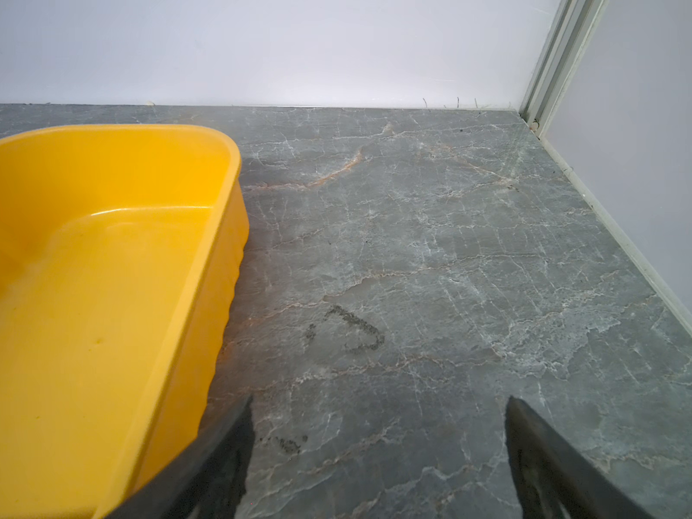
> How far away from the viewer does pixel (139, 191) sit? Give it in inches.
9.6 in from the camera.
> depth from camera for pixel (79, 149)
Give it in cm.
Pixel (79, 149) sits about 22.1 cm away.
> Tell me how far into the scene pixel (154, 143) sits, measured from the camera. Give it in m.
Roughly 0.221 m from the viewpoint.
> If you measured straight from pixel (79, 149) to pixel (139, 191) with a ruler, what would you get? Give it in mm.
Roughly 39 mm in a straight line.
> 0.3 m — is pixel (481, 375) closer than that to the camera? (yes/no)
yes
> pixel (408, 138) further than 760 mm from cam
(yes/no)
no
